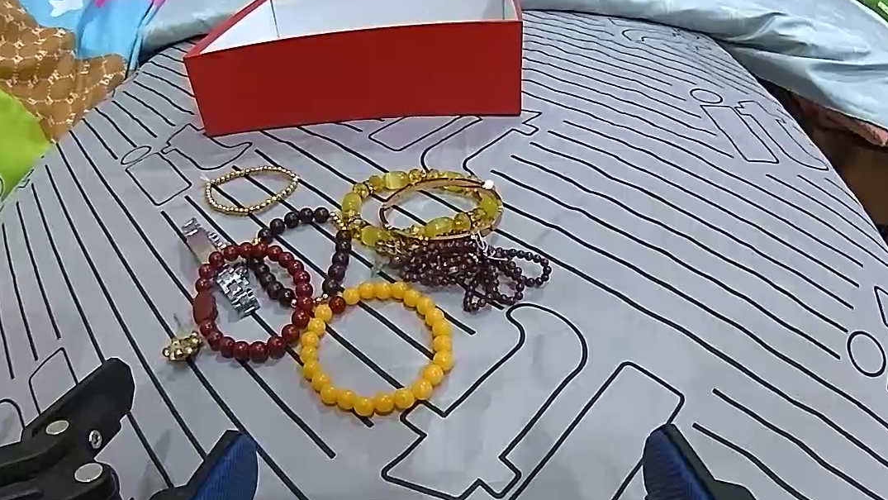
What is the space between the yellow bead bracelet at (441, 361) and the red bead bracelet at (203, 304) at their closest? 1.7 centimeters
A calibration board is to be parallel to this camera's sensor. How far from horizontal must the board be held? 47 degrees
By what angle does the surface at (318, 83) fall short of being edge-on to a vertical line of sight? 1 degree
